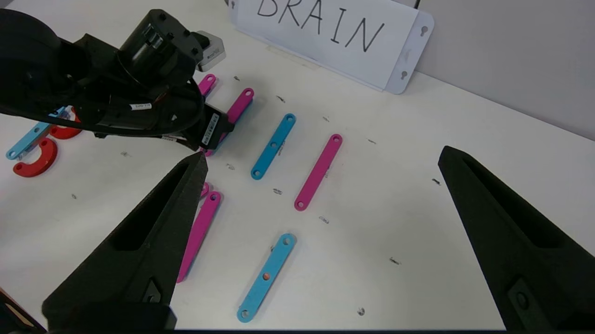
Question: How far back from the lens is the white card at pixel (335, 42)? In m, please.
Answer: 0.479 meters

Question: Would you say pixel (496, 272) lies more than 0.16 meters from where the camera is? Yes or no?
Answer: no

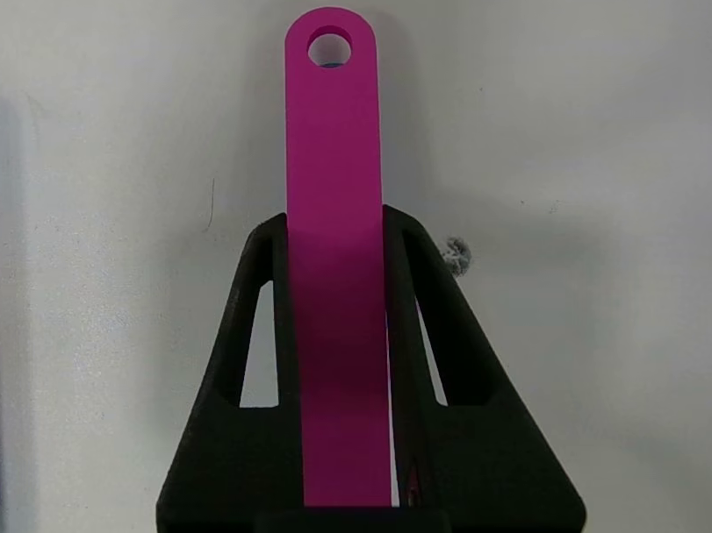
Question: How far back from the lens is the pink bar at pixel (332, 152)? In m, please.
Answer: 0.119 meters

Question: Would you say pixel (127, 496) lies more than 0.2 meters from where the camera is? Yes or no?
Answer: no

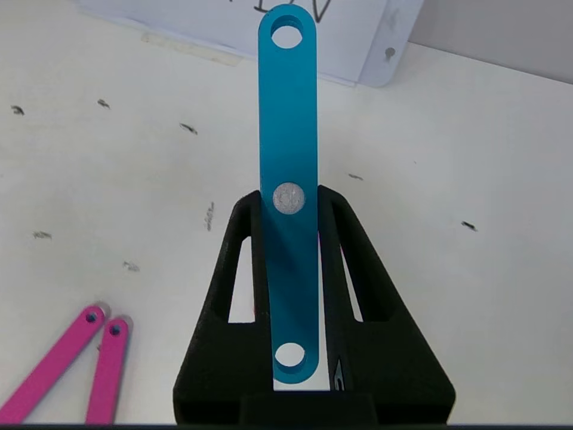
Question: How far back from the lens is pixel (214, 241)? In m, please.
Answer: 0.337 meters

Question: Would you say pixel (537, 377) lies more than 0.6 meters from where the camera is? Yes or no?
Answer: no

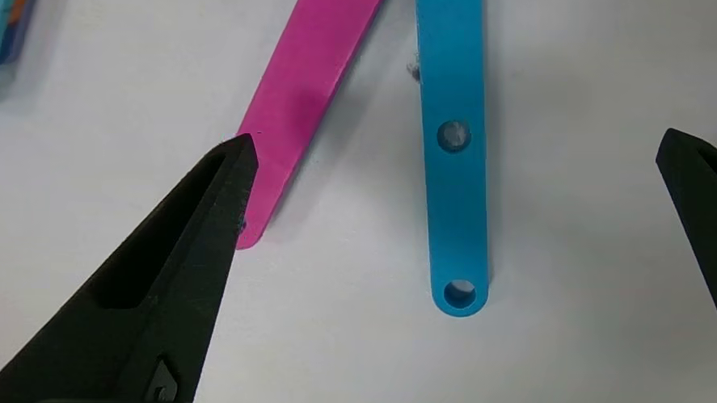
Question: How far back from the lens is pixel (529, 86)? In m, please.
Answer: 0.147 meters

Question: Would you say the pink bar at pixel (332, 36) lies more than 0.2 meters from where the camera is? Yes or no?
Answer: no

